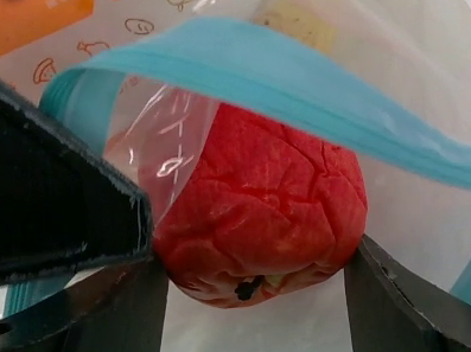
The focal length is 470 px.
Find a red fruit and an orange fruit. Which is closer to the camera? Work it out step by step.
Red fruit: at (266, 221), depth ≈ 10.6 cm
Orange fruit: at (5, 1), depth ≈ 13.8 cm
Comparison: 10.6 < 13.8
Closer: red fruit
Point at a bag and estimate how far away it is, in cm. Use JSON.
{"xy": [406, 84], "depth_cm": 17.5}
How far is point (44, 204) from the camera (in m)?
0.07
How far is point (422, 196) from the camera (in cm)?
16.5
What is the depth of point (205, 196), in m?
0.11
